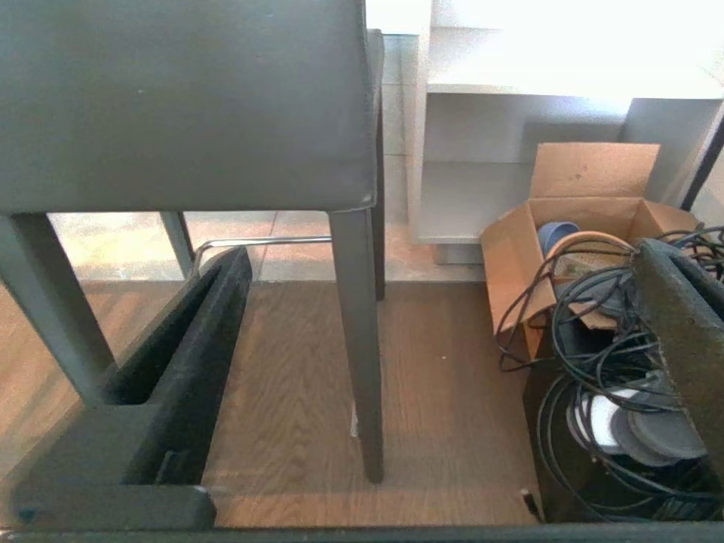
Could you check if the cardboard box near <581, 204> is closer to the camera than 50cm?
Nope.
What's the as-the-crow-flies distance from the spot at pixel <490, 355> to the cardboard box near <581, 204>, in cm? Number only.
36.4
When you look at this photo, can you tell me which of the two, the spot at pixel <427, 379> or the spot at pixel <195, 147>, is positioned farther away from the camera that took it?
spot at pixel <427, 379>
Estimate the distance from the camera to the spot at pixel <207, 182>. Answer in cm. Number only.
43.1
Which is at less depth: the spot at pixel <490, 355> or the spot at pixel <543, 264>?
spot at pixel <543, 264>
